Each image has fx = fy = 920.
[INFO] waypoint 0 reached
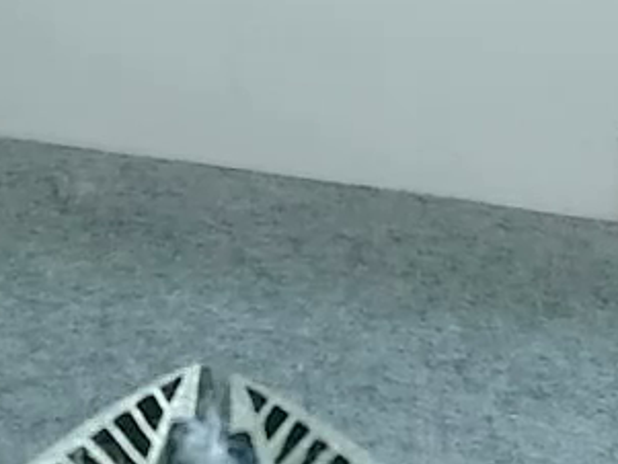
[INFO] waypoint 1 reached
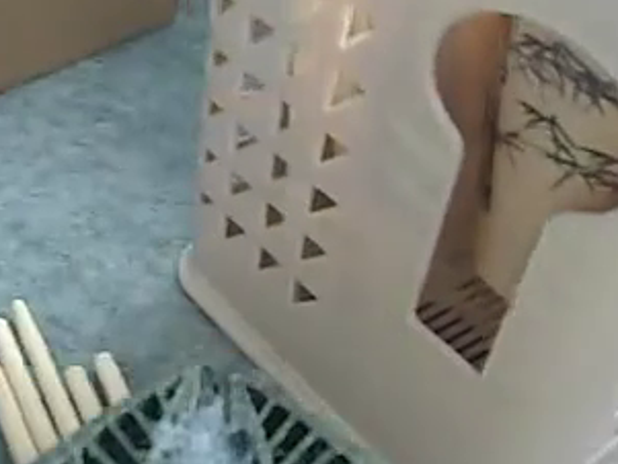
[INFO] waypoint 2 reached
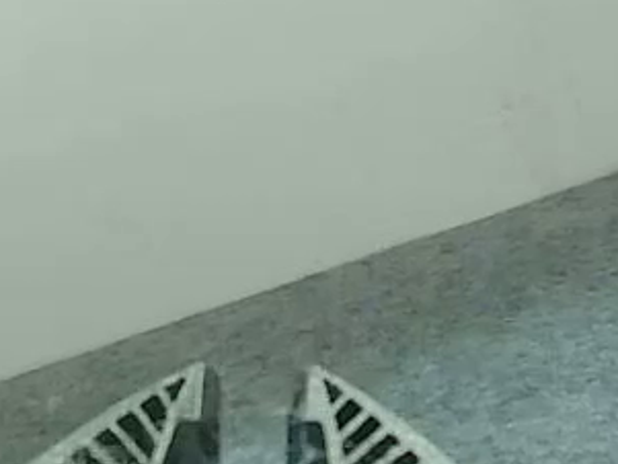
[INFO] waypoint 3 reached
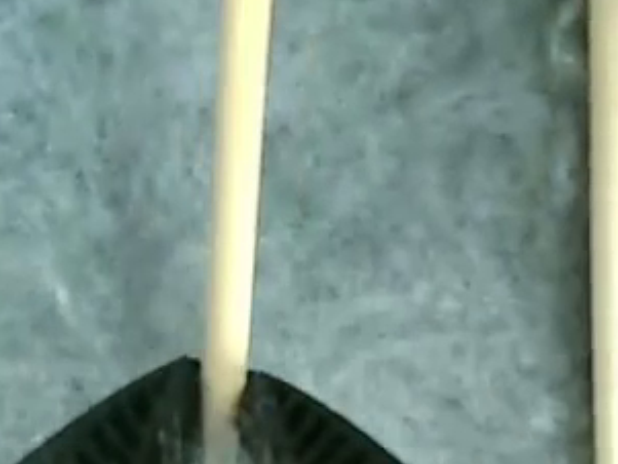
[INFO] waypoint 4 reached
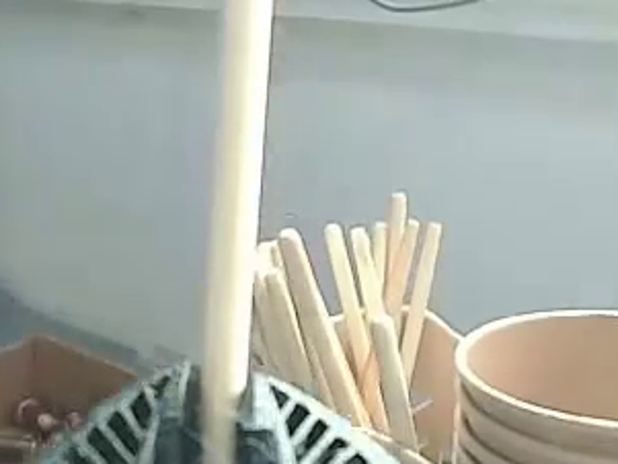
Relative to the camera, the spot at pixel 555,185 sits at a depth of 47.1 centimeters.
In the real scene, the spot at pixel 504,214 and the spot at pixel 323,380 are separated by 25.8 centimeters, point to point.
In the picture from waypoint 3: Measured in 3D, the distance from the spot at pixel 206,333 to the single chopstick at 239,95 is 3.4 centimeters.
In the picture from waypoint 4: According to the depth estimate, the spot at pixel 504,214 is 49.1 centimeters from the camera.
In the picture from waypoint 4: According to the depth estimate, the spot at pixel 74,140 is 66.1 centimeters from the camera.
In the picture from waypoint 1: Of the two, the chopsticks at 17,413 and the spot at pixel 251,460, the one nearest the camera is the spot at pixel 251,460.
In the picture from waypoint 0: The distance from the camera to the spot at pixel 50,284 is 36.6 centimeters.
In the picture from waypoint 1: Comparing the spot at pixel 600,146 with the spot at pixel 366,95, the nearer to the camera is the spot at pixel 600,146.
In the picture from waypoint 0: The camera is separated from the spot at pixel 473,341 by 38.1 centimeters.
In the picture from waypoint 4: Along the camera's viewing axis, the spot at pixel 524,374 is 24.8 centimeters out.
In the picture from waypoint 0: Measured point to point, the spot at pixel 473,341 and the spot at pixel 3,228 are 20.5 centimeters apart.
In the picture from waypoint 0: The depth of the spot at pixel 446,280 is 41.8 centimeters.
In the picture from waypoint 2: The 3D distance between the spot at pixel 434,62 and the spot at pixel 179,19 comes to 13.3 centimeters.
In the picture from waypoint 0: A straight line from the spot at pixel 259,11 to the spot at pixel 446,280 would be 15.6 centimeters long.
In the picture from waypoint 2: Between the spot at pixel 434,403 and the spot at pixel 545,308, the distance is 7.7 centimeters.
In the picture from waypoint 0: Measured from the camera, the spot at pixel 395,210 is 46.9 centimeters away.
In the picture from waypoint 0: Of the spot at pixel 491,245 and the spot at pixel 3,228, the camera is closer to the spot at pixel 3,228.
